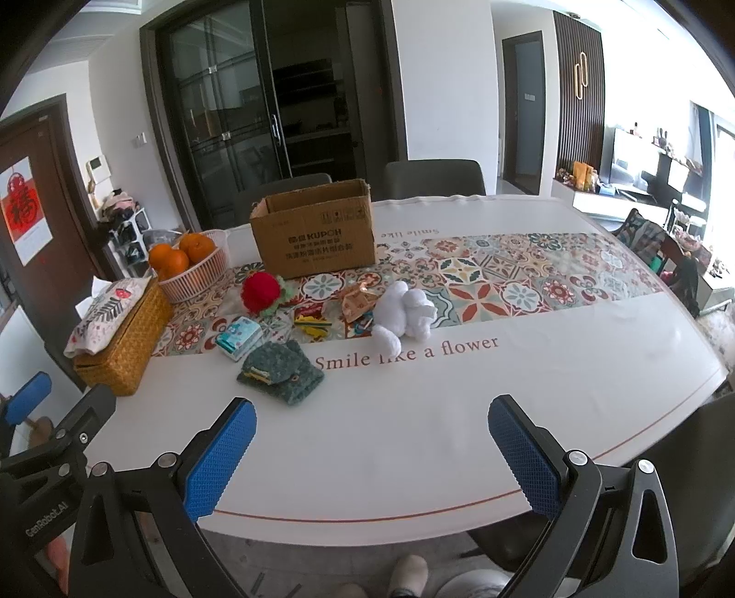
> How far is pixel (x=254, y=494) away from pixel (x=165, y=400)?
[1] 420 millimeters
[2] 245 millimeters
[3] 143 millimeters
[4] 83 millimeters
[2]
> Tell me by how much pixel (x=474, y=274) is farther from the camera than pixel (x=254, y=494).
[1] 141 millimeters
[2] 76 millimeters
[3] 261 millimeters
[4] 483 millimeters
[3]
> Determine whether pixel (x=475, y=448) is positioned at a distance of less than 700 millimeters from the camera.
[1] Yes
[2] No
[1]
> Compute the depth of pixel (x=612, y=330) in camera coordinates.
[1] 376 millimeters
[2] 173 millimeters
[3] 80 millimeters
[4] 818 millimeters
[1]
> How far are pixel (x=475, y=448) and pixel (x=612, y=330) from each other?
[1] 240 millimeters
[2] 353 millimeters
[2]
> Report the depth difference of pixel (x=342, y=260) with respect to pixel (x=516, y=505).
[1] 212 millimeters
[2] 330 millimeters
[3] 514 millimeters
[2]
